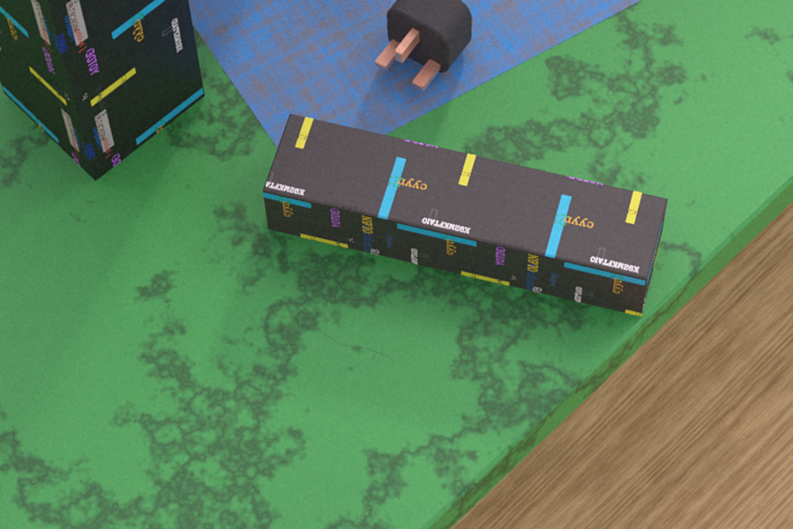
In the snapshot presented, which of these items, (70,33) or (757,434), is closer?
(70,33)

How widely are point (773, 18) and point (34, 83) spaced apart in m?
0.369

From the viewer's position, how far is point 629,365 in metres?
1.949

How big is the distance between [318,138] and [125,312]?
122 mm

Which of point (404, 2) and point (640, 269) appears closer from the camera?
point (640, 269)

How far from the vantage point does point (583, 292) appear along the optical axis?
1.039m

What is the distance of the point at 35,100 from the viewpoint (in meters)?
1.074

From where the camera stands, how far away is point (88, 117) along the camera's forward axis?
3.417 feet

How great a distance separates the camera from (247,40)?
1.124 m

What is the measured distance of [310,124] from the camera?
1054 millimetres

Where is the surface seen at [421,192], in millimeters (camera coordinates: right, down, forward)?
(12, -33, 1035)

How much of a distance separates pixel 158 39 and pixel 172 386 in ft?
0.529

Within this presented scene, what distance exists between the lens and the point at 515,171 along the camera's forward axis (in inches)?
40.94

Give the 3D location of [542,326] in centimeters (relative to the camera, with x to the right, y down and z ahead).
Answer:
(6.8, 2.9, 104.4)

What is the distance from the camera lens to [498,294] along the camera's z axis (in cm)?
105.2

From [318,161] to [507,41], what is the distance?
0.136 meters

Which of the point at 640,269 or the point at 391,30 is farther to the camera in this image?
the point at 391,30
